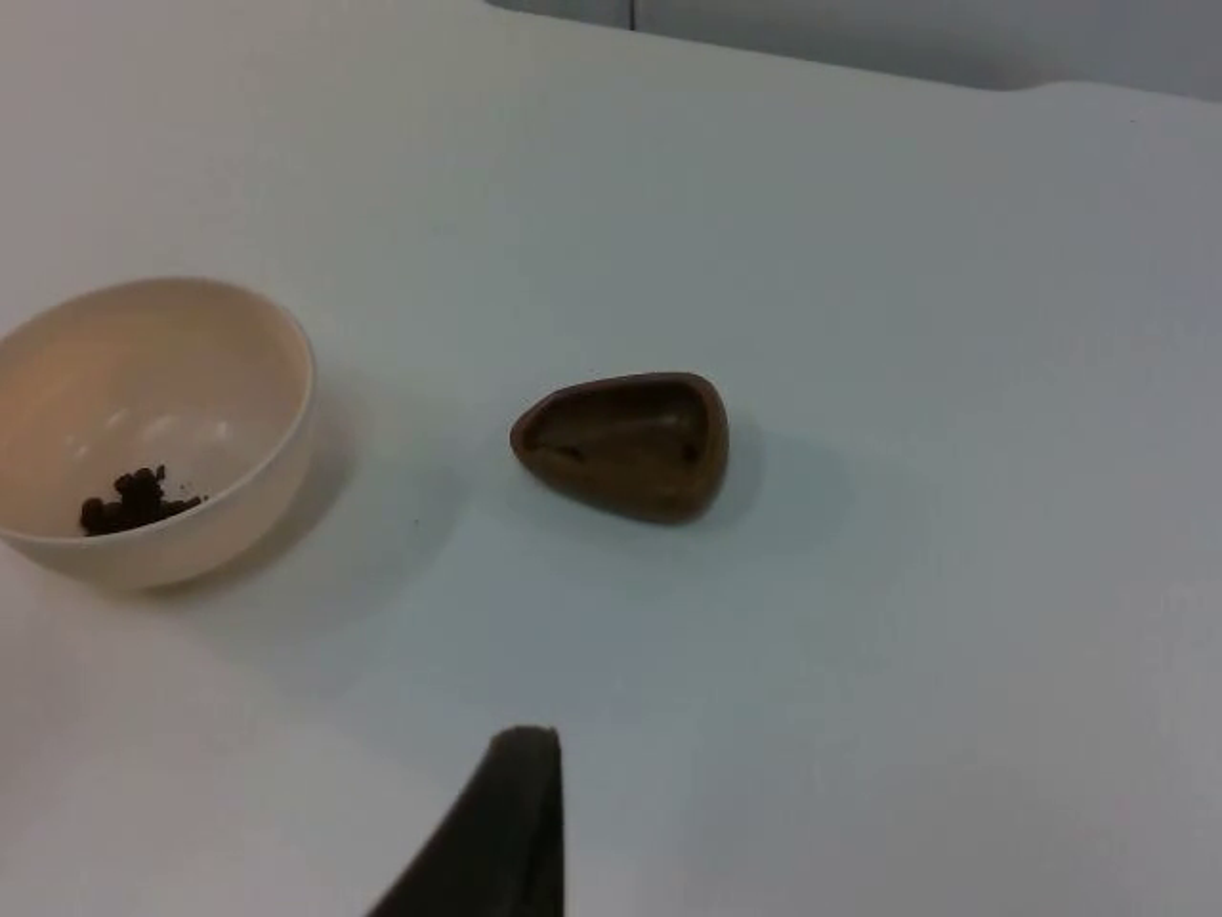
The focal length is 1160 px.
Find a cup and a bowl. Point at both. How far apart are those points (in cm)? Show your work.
Cup: pixel (627, 442), depth ≈ 51.7 cm
Bowl: pixel (153, 430), depth ≈ 53.4 cm
Difference across the image ≈ 21.6 cm
Depth difference = 53.4 - 51.7 = 1.7 cm
Total distance = √(difference across the image² + depth difference²) = √(21.6² + 1.7²) = 21.7 cm
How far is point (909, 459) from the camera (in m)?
0.515
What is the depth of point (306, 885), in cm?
40.3
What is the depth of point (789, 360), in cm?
56.1
